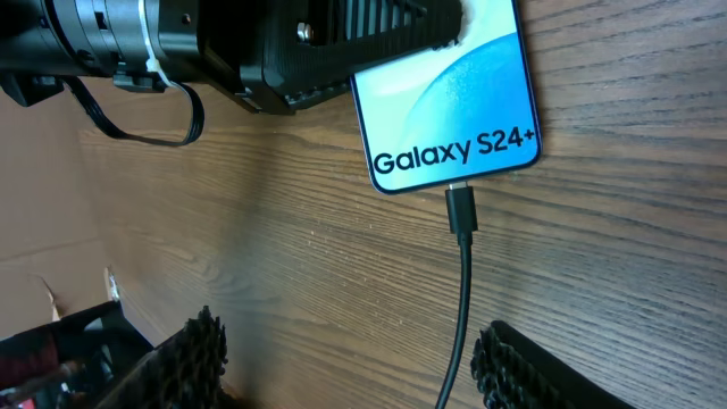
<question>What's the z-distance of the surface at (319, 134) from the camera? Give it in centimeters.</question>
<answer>26.9 centimeters</answer>
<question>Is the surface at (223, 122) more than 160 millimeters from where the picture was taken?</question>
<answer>yes</answer>
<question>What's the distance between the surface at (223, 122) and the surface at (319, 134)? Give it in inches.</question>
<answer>5.4 inches</answer>
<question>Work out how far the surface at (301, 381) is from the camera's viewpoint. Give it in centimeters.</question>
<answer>36.8 centimeters</answer>
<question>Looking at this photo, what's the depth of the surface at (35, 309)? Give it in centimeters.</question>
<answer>72.6 centimeters</answer>
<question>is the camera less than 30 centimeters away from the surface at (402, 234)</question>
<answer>yes</answer>
